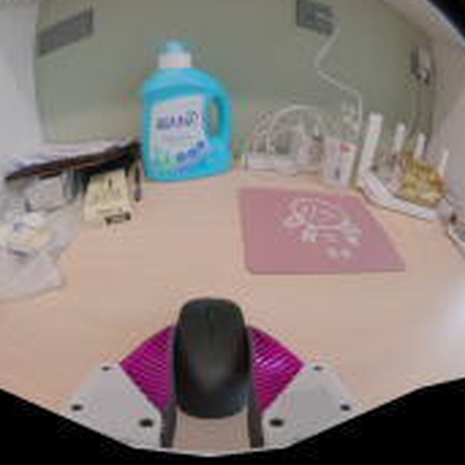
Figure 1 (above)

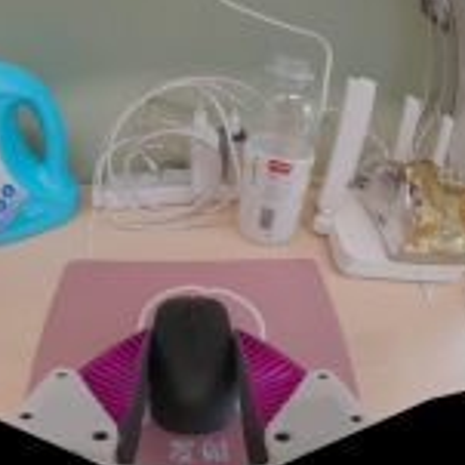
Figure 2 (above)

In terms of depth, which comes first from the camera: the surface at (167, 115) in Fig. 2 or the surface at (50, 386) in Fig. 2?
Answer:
The surface at (50, 386) in Fig. 2.
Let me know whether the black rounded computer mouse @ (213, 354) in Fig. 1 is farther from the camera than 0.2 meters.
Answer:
No.
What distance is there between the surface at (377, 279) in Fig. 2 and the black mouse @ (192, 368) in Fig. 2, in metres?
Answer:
0.233 meters.
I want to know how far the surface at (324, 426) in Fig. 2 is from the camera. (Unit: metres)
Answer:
0.067 meters.
